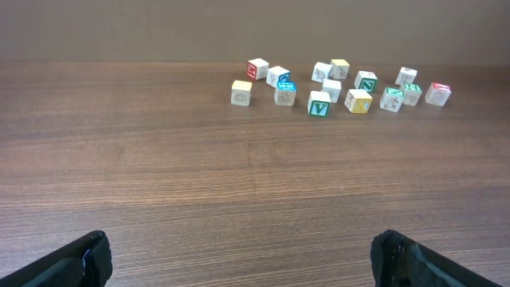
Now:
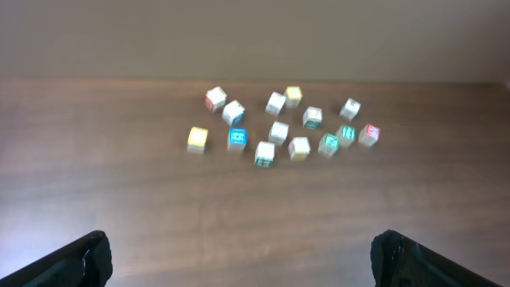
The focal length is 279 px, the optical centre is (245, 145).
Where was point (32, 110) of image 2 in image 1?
[75, 78]
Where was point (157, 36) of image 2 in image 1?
[201, 7]
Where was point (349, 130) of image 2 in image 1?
[413, 86]
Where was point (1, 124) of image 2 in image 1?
[44, 86]
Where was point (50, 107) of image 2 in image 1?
[92, 76]
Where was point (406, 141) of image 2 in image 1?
[483, 103]
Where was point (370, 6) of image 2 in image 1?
out of view
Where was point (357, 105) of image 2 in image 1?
[413, 71]
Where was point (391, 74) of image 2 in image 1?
[439, 56]
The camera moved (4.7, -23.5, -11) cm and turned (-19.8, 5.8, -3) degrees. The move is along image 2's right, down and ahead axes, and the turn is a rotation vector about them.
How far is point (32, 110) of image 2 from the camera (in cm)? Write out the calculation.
Match in image 1: (75, 78)
Lens distortion: small
With the camera's turn undone = (75, 78) rotated by (19.8, -5.8, 3) degrees = (5, -62)
Shift in y = -62 − 110 = -172 px
Pixels from centre = -62 − 145 = -207 px
Depth = (focal length × move down − pixels from centre × move ahead) ÷ shift = (279 × (-23.5) − (-207) × (-11)) ÷ (-172) = (-6556.5 − 2277) ÷ (-172) = -8833.5 ÷ (-172) = 51.4 cm
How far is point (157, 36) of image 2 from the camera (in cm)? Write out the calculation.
Match in image 1: (201, 7)
Lens distortion: small
With the camera's turn undone = (201, 7) rotated by (19.8, -5.8, 3) degrees = (166, -155)
Shift in y = -155 − 36 = -191 px
Pixels from centre = -155 − 145 = -300 px
Depth = (focal length × move down − pixels from centre × move ahead) ÷ shift = (279 × (-23.5) − (-300) × (-11)) ÷ (-191) = (-6556.5 − 3300) ÷ (-191) = -9856.5 ÷ (-191) = 51.6 cm
